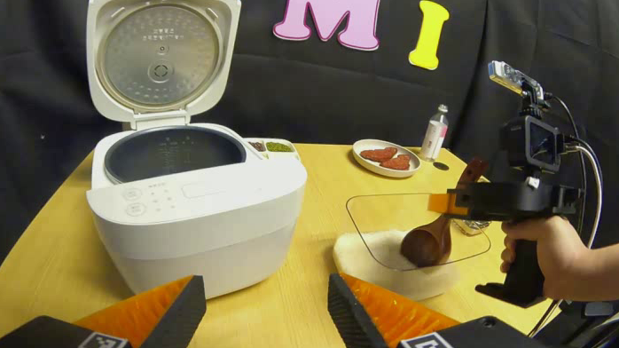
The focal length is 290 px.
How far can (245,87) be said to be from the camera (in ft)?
2.479

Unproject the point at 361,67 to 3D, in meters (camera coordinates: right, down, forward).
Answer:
(0.174, -0.375, 0.826)

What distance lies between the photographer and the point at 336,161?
776 mm

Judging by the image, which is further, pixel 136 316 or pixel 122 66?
pixel 122 66

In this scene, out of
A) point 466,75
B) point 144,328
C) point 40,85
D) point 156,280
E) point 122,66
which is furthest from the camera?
point 466,75

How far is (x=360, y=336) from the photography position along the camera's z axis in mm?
98

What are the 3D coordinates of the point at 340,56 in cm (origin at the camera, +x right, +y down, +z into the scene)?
(10.7, -39.9, 79.1)

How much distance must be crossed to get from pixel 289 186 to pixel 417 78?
2.789 ft

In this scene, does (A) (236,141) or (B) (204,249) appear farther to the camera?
(A) (236,141)

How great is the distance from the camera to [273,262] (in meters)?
0.323

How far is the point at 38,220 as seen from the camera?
31.9 cm

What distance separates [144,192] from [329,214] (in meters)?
0.377

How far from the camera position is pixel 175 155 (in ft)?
1.494

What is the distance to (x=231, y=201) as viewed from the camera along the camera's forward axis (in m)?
0.240

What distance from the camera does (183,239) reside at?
220mm

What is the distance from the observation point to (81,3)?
1.444 feet

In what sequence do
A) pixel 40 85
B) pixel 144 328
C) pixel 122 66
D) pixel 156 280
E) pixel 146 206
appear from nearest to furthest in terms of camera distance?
pixel 144 328
pixel 146 206
pixel 156 280
pixel 122 66
pixel 40 85

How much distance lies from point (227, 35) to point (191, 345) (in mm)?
503

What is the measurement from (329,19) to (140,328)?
0.871m

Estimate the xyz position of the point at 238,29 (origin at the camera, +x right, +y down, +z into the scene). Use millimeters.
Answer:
(-183, -448, 665)

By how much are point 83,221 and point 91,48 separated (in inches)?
12.80

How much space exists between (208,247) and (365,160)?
622mm

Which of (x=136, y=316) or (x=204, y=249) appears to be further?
(x=204, y=249)
